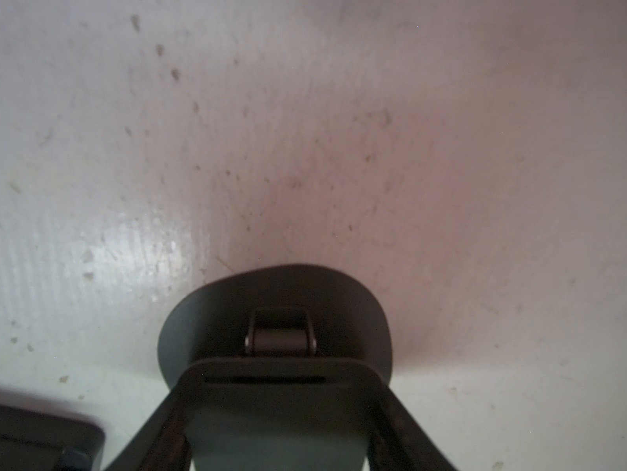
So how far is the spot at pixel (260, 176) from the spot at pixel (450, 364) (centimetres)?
10.4 centimetres
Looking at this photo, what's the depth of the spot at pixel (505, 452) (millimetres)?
145 millimetres
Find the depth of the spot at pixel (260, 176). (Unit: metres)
0.074 metres
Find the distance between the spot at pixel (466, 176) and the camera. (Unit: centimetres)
8.4 centimetres
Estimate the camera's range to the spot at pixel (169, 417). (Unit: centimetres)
7.0 centimetres
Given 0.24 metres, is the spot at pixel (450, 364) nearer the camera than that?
Yes
